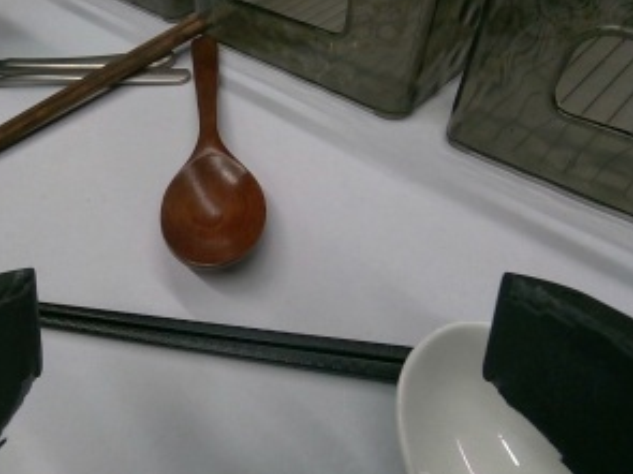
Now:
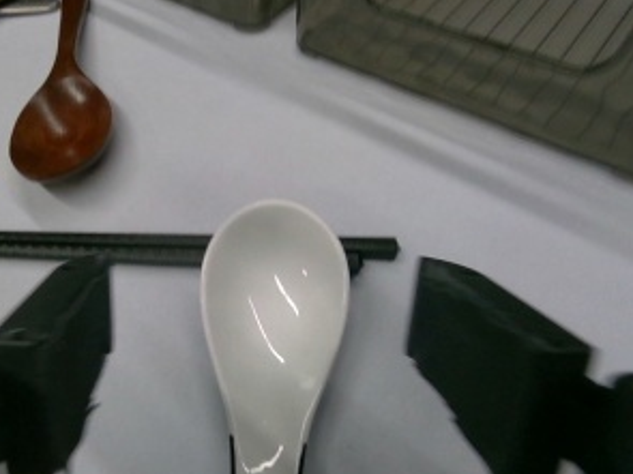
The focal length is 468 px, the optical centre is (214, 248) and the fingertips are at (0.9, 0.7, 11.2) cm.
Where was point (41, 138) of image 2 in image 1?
[187, 216]
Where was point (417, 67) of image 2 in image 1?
[597, 175]
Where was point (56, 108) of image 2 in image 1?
[207, 187]
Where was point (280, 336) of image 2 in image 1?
out of view
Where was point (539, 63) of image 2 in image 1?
out of view
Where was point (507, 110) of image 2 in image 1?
out of view
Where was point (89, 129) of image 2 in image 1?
[238, 212]
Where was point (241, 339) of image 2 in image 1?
out of view
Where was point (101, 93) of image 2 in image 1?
[252, 175]
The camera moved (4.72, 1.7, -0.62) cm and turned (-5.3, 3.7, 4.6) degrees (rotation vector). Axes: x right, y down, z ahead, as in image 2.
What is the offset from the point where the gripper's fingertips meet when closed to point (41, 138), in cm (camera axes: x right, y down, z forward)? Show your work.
In image 1: (187, 216)
Lens distortion: small
Corrected for the turn = (187, 216) rotated by (5.3, -3.7, -4.6) degrees = (152, 175)
Disparity in x = 152 − 41 = 111 px
Pixels from centre = 152 − 214 = -62 px
Depth = (focal length × move right − pixels from centre × move ahead) ÷ disparity = (468 × 4.72 − (-62) × (-0.62)) ÷ 111 = (2208.96 − 38.44) ÷ 111 = 2170.52 ÷ 111 = 19.6 cm
Right of the camera = (x − centre x) × depth ÷ focal length = (41 − 214) × 19.6 ÷ 468 = -7.2 cm
Down from the camera = (y − centre y) × depth ÷ focal length = (138 − 248) × 19.6 ÷ 468 = -4.6 cm
From the fingertips = (right, down, depth) − fingertips = (-7.2, -4.6, 19.6) − (0.9, 0.7, 11.2) = (-8.1, -5.3, 8.4) cm
Between the fingers? no
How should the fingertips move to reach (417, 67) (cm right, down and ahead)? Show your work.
In image 1: (597, 175)
Lens distortion: small
Corrected for the turn = (597, 175) rotated by (5.3, -3.7, -4.6) degrees = (548, 106)
Disparity in x = 548 − 417 = 131 px
Pixels from centre = 548 − 214 = 334 px
Depth = (focal length × move right − pixels from centre × move ahead) ÷ disparity = (468 × 4.72 − 334 × (-0.62)) ÷ 131 = (2208.96 − (-207.08)) ÷ 131 = 2416.04 ÷ 131 = 18.4 cm
Right of the camera = (x − centre x) × depth ÷ focal length = (417 − 214) × 18.4 ÷ 468 = 8.0 cm
Down from the camera = (y − centre y) × depth ÷ focal length = (67 − 248) × 18.4 ÷ 468 = -7.1 cm
From the fingertips = (right, down, depth) − fingertips = (8.0, -7.1, 18.4) − (0.9, 0.7, 11.2) = (7.1, -7.8, 7.2) cm
Between the fingers? no
